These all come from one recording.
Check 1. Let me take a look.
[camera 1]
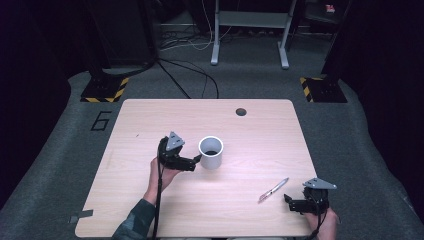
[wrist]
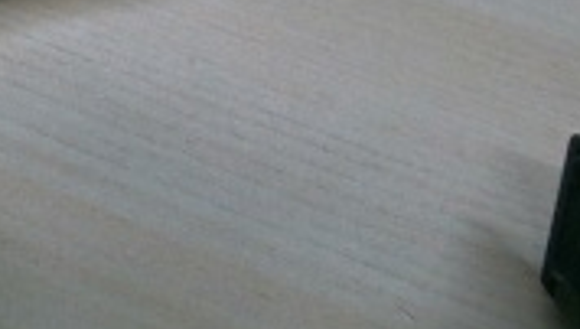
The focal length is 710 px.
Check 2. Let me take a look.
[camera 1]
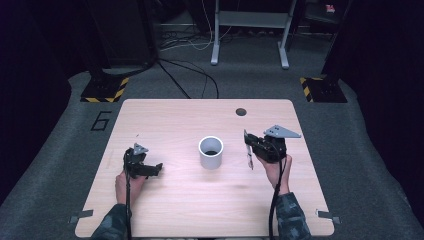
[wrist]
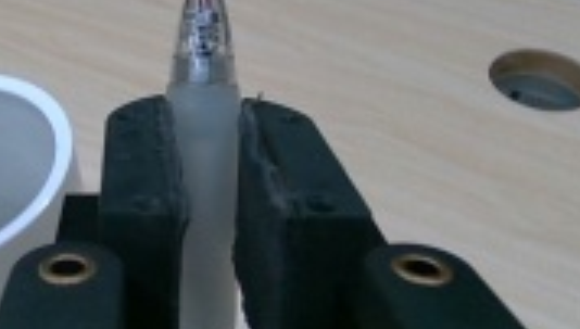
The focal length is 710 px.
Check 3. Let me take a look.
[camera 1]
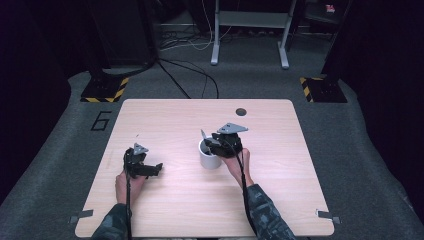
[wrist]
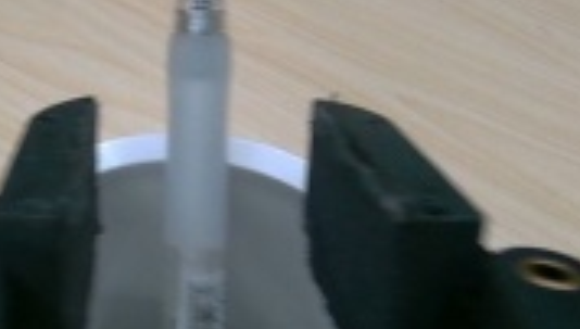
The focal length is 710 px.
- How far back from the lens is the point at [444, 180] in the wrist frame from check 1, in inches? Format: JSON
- {"value_in": 4.5}
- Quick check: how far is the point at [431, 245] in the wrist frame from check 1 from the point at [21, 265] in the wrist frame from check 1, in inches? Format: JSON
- {"value_in": 2.4}
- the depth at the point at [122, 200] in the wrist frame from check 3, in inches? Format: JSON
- {"value_in": 5.5}
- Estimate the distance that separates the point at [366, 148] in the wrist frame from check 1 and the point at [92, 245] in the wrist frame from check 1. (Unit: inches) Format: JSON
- {"value_in": 1.8}
